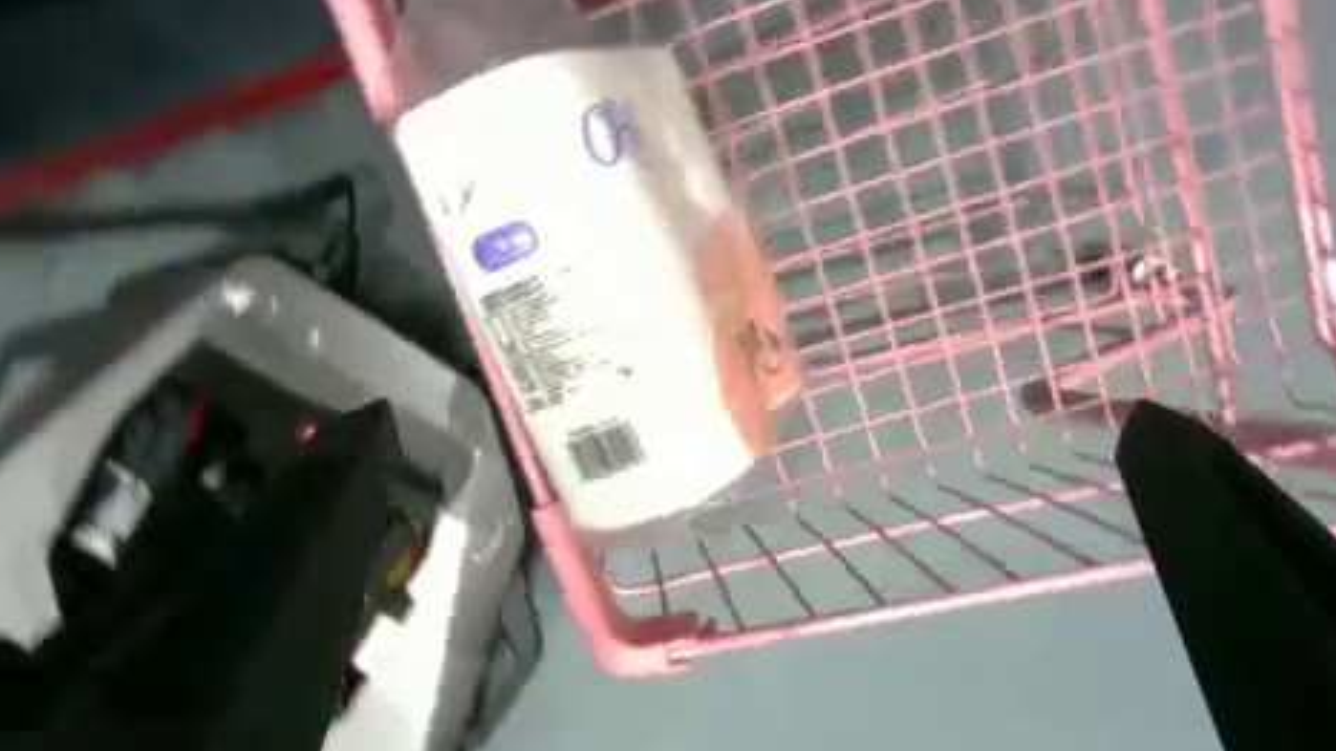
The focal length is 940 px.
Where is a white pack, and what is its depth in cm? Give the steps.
Position in the image: (586, 293)
Opposite edges: (515, 61), (708, 499)
Span in the image = √((708 - 515)² + (499 - 61)²) = 479 px
Physical span ≈ 16.0 cm
Distance from the camera = focal length × physical span / span in the image = 940 × 16.0 / 479 = 31.4 cm
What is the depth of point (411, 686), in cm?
93.2
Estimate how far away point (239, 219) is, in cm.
99.2
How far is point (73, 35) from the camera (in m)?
0.919
